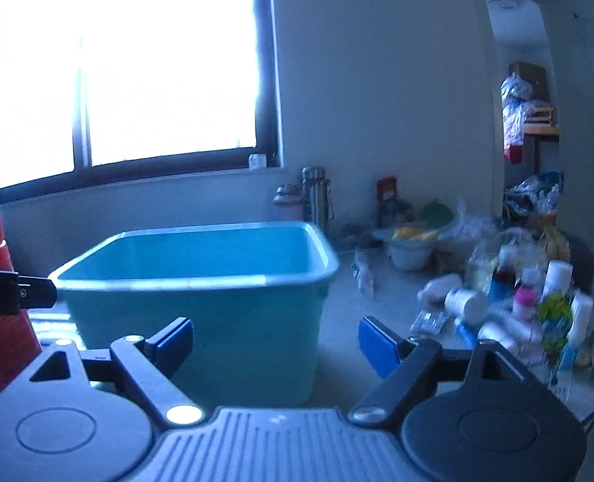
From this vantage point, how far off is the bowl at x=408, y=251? 0.704 metres
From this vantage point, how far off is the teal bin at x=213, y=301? 0.266 metres
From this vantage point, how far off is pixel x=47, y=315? 0.482 metres
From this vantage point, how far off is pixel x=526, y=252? 0.516 metres
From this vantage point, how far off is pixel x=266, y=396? 0.320 metres
